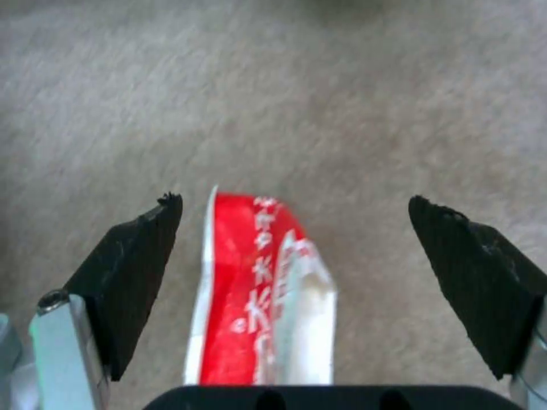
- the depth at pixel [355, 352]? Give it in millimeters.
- 193 millimeters
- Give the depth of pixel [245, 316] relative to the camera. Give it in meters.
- 0.188 meters
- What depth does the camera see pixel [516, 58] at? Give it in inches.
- 11.6 inches
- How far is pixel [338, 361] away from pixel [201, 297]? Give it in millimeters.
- 99 millimeters
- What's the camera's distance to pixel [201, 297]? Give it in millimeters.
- 189 millimeters
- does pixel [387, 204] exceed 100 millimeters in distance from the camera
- yes
